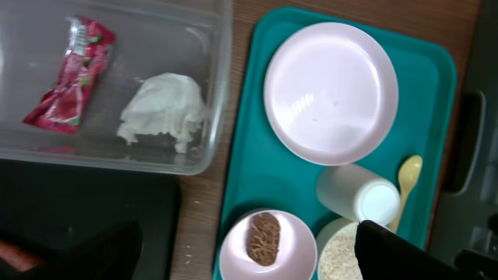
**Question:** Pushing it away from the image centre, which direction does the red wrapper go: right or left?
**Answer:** left

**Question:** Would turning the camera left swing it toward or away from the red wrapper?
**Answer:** toward

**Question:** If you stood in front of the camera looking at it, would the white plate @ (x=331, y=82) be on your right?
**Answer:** no

